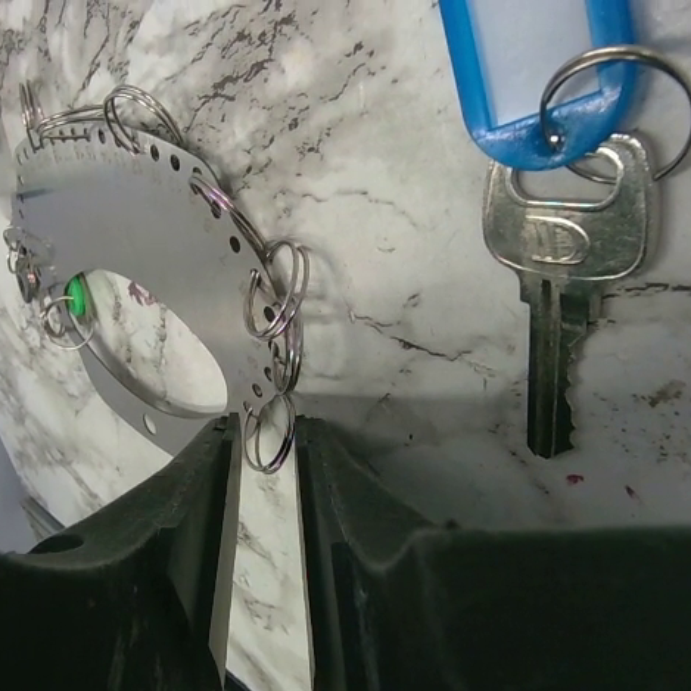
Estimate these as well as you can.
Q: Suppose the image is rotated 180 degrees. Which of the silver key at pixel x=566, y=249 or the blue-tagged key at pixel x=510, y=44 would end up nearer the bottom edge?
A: the blue-tagged key
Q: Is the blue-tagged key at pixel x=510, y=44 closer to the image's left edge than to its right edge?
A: no
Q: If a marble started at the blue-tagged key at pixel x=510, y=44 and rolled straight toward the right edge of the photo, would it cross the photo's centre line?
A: no
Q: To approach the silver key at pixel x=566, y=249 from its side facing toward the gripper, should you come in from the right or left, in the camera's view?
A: left
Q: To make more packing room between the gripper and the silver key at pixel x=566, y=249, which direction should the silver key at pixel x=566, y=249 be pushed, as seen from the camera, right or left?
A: right
